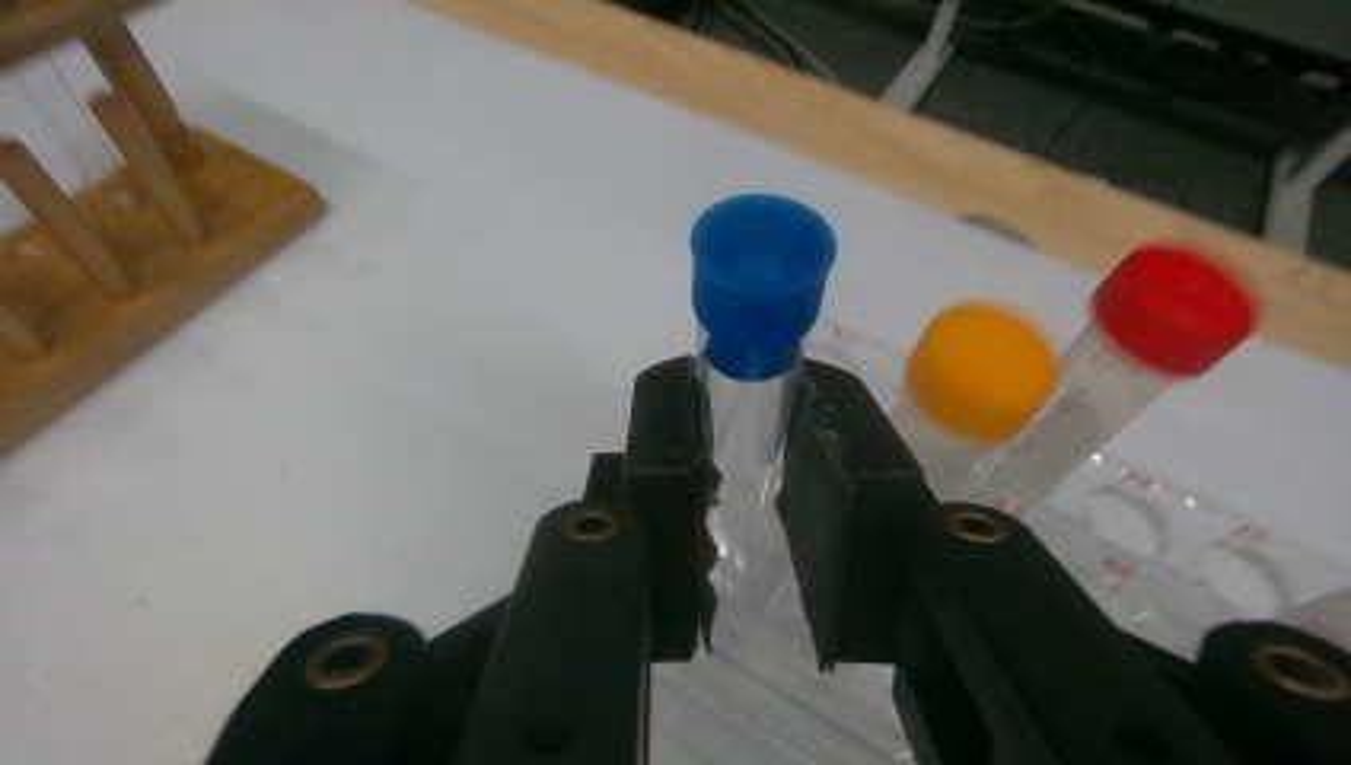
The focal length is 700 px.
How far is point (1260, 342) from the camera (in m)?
0.28
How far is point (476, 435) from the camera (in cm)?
22.7
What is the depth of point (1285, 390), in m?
0.26
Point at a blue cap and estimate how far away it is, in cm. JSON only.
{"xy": [763, 240], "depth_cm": 6.6}
